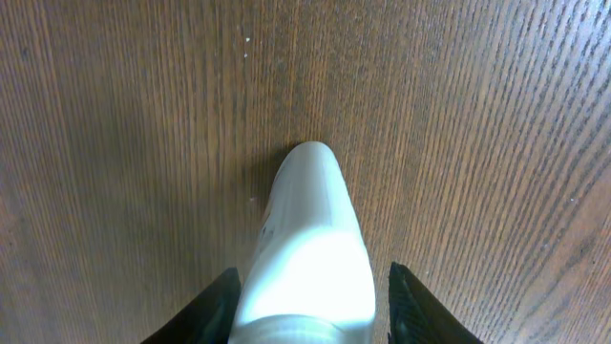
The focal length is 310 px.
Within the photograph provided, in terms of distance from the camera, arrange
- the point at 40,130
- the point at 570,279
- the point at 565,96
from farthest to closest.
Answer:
the point at 40,130 → the point at 570,279 → the point at 565,96

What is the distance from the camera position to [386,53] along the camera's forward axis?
0.135 meters

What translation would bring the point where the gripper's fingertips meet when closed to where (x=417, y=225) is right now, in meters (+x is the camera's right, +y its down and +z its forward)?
(0.058, -0.007, 0.062)

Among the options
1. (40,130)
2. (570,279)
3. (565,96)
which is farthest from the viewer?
(40,130)

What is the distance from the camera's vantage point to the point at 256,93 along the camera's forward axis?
14.9 cm

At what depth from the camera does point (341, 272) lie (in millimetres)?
71

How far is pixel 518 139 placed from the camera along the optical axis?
138mm

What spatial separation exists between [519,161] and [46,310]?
31.0 cm

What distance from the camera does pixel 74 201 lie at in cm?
18.5

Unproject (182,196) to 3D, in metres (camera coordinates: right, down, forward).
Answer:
(-0.067, 0.014, 0.172)

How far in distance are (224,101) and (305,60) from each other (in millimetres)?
44

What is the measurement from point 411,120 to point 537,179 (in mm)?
64

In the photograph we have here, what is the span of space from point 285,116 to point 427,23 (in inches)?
2.88

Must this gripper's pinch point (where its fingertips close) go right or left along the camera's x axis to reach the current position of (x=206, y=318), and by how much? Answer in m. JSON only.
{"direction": "left", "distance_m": 0.020}

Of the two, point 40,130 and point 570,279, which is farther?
point 40,130

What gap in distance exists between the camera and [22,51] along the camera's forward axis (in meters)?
0.161

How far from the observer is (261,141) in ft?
0.511

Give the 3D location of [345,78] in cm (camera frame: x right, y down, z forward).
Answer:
(1.9, -4.2, 14.1)

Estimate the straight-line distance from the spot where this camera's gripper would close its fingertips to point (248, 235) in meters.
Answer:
0.084

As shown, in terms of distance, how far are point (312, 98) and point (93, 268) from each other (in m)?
0.178

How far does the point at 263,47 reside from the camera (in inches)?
5.60

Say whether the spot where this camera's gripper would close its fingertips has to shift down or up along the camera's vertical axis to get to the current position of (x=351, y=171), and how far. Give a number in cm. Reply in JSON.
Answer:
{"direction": "up", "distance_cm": 3.5}

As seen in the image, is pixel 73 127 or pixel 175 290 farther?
pixel 175 290

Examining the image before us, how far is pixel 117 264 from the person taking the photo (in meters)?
0.194

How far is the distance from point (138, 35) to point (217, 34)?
4.0 centimetres

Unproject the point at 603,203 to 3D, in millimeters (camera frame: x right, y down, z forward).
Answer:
(138, 15, 140)

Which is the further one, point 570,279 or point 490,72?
point 570,279
